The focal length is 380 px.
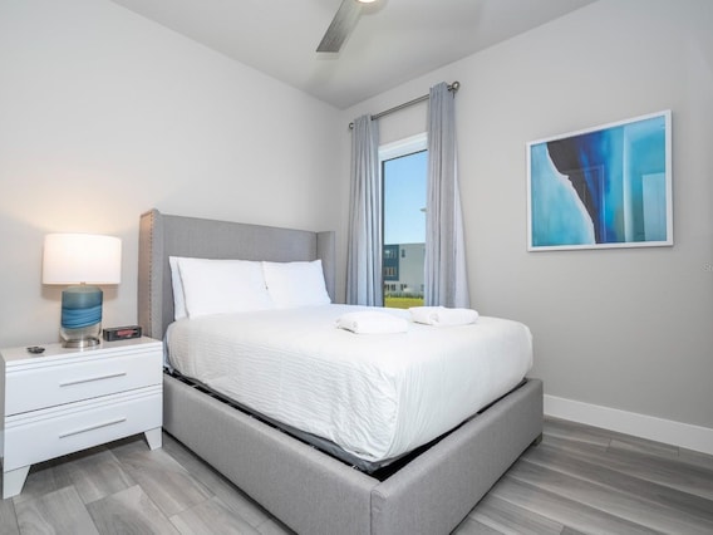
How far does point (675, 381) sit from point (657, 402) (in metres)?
0.17

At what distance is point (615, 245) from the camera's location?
2.47m

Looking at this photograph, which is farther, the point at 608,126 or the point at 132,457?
the point at 608,126

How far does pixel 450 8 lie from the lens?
8.52ft

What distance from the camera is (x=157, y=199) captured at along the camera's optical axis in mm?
2761

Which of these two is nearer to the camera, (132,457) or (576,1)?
(132,457)

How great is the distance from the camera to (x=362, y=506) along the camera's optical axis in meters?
1.16

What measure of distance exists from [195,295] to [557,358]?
254 cm

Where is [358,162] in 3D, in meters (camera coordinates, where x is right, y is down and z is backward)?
(0.02, -1.08, -3.90)

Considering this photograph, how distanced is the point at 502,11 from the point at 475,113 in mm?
703

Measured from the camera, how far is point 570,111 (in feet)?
8.82

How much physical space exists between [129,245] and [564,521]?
9.48ft

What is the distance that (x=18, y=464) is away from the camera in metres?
1.66

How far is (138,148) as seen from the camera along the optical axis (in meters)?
2.66

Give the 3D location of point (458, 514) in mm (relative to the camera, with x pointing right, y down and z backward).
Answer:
(378, 914, -1414)

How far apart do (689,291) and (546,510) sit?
1.58 meters

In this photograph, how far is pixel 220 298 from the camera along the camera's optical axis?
2.52 m

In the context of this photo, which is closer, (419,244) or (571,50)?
(571,50)

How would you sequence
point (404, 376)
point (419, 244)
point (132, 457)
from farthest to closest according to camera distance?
point (419, 244) → point (132, 457) → point (404, 376)

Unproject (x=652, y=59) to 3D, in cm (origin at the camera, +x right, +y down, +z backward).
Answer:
(182, -128, -237)

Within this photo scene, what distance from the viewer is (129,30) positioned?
8.54ft

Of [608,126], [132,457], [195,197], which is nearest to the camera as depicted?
[132,457]

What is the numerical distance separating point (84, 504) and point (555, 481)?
2.12 metres
